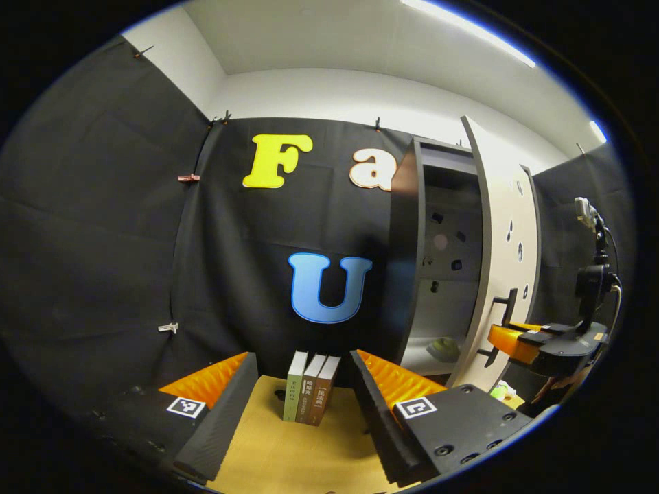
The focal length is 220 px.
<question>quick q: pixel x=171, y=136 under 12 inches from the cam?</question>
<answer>no</answer>
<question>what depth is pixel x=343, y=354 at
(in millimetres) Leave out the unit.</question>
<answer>875</answer>
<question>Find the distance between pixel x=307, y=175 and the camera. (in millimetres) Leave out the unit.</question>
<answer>911</answer>
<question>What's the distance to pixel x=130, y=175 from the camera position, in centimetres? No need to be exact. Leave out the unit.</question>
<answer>42</answer>
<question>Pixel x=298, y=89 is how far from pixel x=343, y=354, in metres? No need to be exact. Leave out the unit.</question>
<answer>1.63</answer>
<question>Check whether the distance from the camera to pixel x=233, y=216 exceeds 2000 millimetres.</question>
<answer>no</answer>
